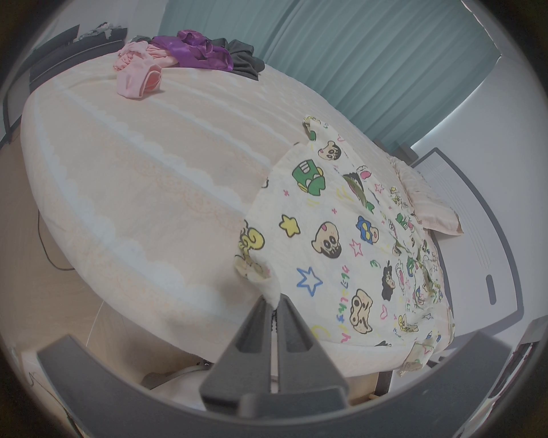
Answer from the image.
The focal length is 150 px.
Please tell me the depth of the surface at column 343, row 312 as seen from the camera. Answer: About 4.6 inches
How far away from the viewer does the surface at column 266, row 135 sit? Answer: About 7.9 inches
What is the depth value of the surface at column 187, row 306? Answer: About 2.9 inches
How much distance separates the camera from the surface at column 230, row 220? Answer: About 4.4 inches
If I drew a straight line from the surface at column 187, row 306 to the surface at column 275, row 126, how long would it be? Answer: About 10.7 inches
Under 2 inches from the camera, the surface at column 253, row 295? Answer yes or no. Answer: No
